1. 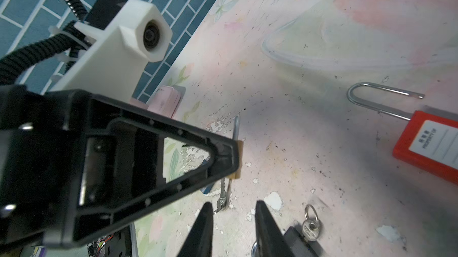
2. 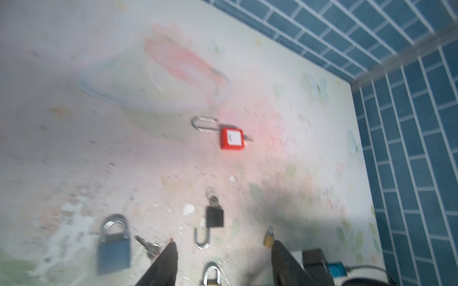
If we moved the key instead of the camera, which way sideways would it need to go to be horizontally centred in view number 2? right
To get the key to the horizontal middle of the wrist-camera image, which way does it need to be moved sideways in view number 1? left
